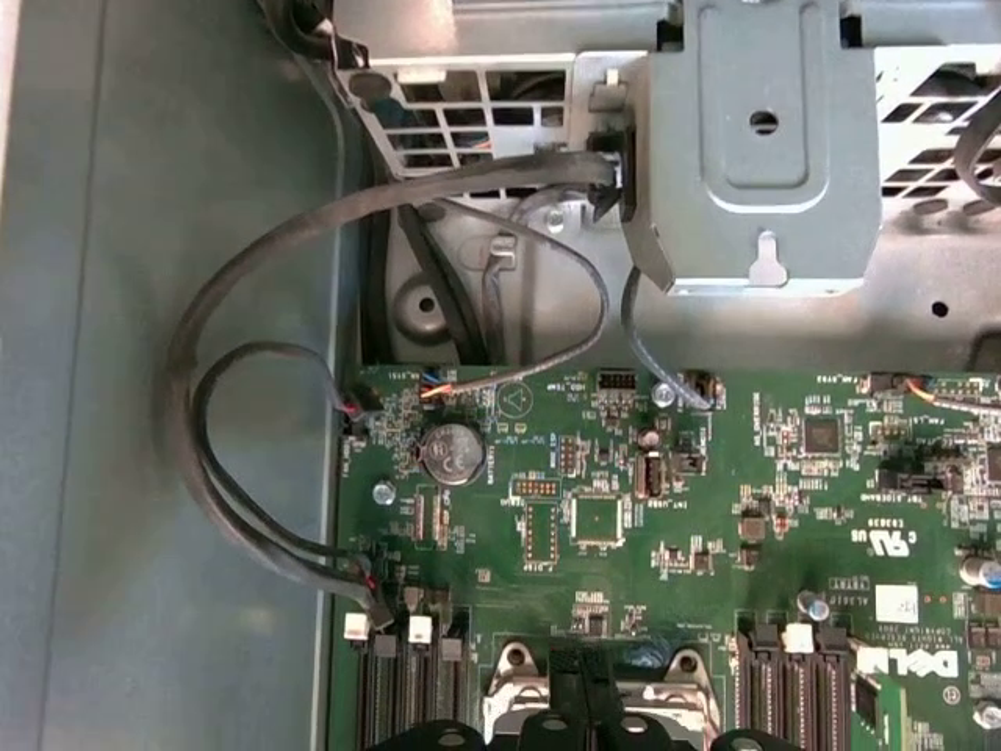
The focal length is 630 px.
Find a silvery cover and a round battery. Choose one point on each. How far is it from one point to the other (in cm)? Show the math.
Silvery cover: at (520, 689), depth: about 19.9 cm
Round battery: at (455, 454), depth: about 20.7 cm
Difference in the image plane: about 7.8 cm
Depth difference = 20.7 - 19.9 = 0.8 cm
Total distance = sqrt(difference in the image plane^2 + depth difference^2) = sqrt(7.8^2 + 0.8^2) = 7.8 cm
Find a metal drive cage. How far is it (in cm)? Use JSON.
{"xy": [767, 141], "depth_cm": 13.2}
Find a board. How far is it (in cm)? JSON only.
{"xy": [626, 518], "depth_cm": 20.7}
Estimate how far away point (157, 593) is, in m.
0.119
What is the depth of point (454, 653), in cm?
18.9
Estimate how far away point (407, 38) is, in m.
0.143
